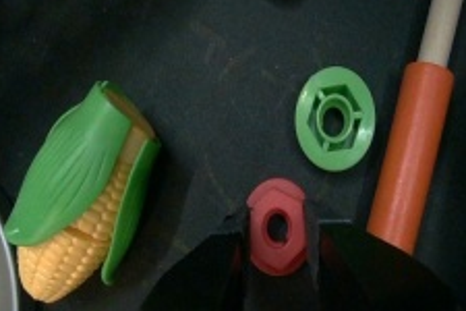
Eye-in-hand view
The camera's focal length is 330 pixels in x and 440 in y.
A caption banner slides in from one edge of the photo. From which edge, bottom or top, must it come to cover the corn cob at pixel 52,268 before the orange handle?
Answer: Bottom
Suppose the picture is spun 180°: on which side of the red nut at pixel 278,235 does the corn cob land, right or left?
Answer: Right
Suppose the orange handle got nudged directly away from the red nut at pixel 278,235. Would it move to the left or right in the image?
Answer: Right
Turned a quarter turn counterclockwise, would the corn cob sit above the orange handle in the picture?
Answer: No
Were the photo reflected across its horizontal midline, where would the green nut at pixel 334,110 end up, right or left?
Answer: Right
